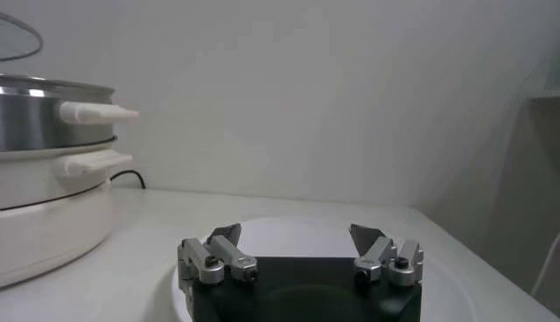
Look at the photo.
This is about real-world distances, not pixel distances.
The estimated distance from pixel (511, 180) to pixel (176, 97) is 804 mm.
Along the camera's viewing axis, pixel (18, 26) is 642 mm out.
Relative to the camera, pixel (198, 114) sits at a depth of 656 mm.
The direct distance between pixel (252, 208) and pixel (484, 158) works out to 545 mm.
